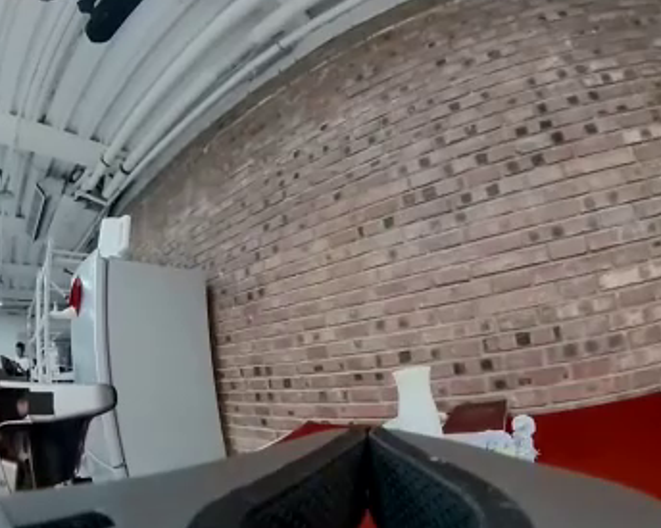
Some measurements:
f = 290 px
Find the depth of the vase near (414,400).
The vase near (414,400) sits about 51.9cm away.
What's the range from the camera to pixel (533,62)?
Somewhere near 77.0cm.
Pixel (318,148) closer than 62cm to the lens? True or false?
false
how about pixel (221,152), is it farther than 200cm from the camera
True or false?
false
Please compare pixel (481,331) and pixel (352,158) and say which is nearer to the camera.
I'd say pixel (481,331).
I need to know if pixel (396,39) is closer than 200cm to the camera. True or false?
true
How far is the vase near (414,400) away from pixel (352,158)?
I'd say 92.1cm.
